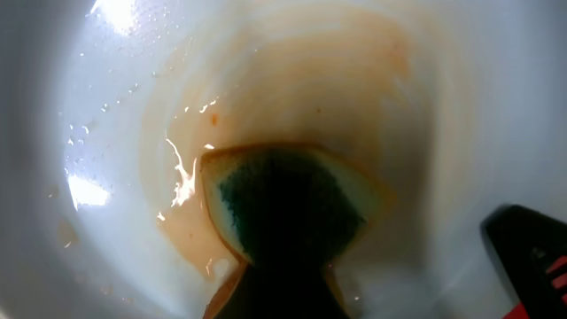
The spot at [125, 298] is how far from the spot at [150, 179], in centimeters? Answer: I get 4.2 cm.
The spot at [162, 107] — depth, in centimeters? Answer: 7.6 cm, roughly.
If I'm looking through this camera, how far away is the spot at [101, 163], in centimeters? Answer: The depth is 7.8 cm.
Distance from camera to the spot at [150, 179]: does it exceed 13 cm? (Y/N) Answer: N
